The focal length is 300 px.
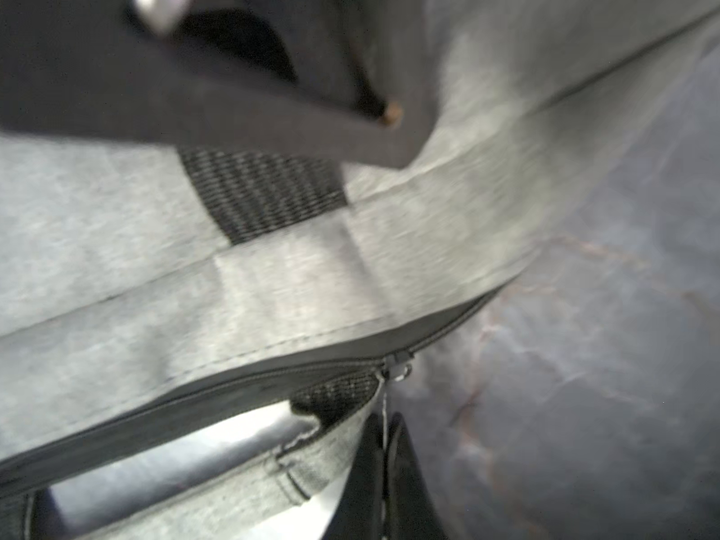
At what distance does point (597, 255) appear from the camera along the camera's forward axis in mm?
92

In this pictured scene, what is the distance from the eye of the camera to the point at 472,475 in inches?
3.70

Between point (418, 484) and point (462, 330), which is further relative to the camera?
point (462, 330)

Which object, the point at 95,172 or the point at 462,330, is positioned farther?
the point at 462,330

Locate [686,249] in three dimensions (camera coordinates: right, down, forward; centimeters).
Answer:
(10.1, -0.6, 8.8)

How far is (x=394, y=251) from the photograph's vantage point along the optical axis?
82 mm

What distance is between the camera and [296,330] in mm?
85

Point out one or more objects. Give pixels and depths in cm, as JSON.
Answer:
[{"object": "zip slider", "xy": [397, 367], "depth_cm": 9.5}]

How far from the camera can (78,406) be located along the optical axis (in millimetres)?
79

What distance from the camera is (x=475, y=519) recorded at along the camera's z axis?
0.09 metres

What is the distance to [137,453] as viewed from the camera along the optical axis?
9.7 cm

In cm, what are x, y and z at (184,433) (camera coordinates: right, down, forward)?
(-5.4, 4.7, 9.7)

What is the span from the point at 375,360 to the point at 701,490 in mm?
102

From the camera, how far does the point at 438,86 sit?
0.07 m

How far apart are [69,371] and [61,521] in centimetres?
6.9

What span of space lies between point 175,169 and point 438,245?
6.5cm

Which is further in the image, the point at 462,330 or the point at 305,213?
the point at 462,330

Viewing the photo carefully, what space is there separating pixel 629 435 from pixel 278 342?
107 mm
